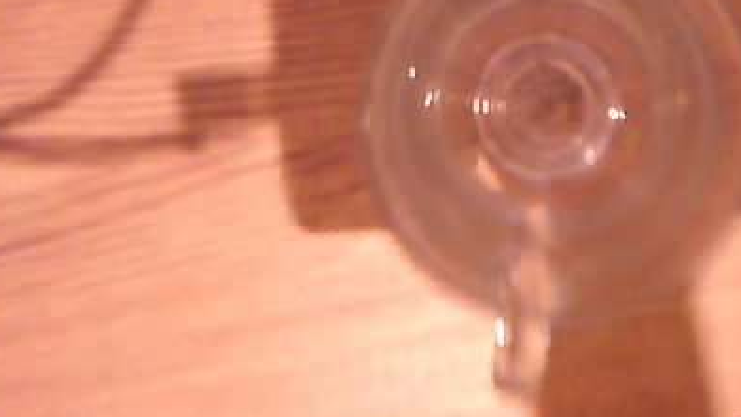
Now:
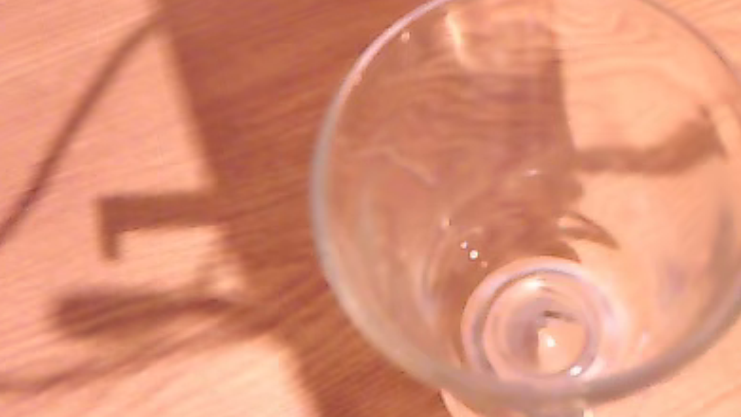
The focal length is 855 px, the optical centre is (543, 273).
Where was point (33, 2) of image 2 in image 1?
out of view
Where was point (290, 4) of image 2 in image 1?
out of view
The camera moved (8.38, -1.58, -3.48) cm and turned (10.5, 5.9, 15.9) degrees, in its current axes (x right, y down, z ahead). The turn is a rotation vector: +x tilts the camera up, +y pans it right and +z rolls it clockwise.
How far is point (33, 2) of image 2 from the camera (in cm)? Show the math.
Match in image 1: out of view, so can't triangulate
Depth by eye ≈ 27.1 cm
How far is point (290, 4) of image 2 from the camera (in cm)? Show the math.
Match in image 1: out of view, so can't triangulate
Depth by eye ≈ 28.2 cm
